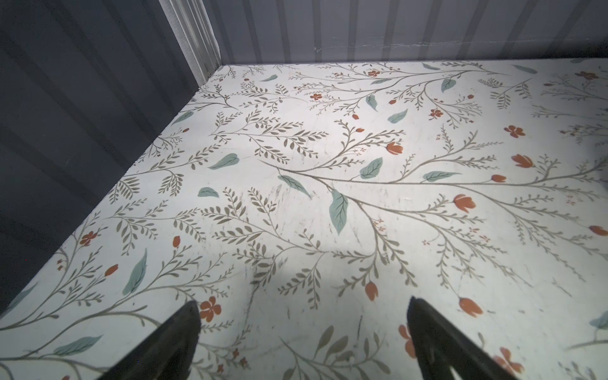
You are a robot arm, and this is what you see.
Input: Report the depth value at the spot at pixel (81,69). In inches, please.
Output: ~9.2 in.
Input: So how far away from us is the spot at pixel (58,263) in this picture, in inches?
Output: ~6.9 in.
Input: depth from camera for the spot at pixel (173,321)
In inches, please.
Output: ~3.1 in.
Input: I need to know which is nearer the camera, the spot at pixel (61,25) or the spot at pixel (297,289).
Output: The spot at pixel (297,289).
Input: Next, the distance between the spot at pixel (65,157) and the spot at pixel (61,25). In inches, please.
Output: ~4.9 in.
Input: Find the distance between the spot at pixel (154,162) and the camera. In inches, please.
Output: ~9.4 in.
